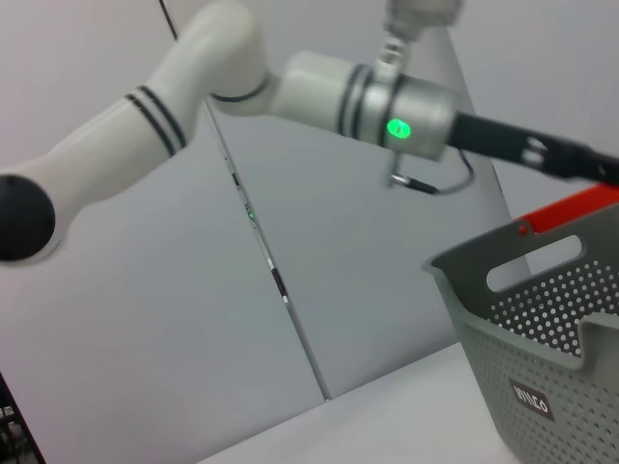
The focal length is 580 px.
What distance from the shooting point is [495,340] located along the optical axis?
0.45m

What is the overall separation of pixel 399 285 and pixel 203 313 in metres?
0.29

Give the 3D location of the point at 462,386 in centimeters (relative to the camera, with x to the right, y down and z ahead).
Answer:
(18.0, 18.6, 72.2)

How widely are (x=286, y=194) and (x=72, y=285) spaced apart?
0.32 metres

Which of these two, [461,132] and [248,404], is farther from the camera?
[248,404]

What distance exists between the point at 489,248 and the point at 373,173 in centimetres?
27.7

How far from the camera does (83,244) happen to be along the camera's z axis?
2.602 feet

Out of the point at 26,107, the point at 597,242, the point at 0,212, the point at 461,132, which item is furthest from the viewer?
the point at 26,107

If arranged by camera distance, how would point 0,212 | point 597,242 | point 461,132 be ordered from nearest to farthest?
point 0,212
point 461,132
point 597,242

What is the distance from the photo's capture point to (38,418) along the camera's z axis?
807mm

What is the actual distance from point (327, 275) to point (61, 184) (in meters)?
0.46

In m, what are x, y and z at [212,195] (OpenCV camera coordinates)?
(-0.143, -0.054, 0.812)

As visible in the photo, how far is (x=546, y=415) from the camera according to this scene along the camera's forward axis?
42.7cm

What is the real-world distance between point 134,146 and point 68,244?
15.37 inches

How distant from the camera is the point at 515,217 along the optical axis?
2.900ft

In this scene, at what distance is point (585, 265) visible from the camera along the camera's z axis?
2.068ft

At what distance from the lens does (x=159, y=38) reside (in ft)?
2.55

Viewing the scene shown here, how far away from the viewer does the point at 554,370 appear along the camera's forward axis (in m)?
0.39

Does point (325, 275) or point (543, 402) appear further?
point (325, 275)

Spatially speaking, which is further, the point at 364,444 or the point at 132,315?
the point at 132,315

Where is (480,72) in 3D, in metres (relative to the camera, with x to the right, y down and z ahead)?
(0.229, -0.226, 0.821)

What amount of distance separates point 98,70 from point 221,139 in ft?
0.59

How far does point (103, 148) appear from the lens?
45.4 centimetres
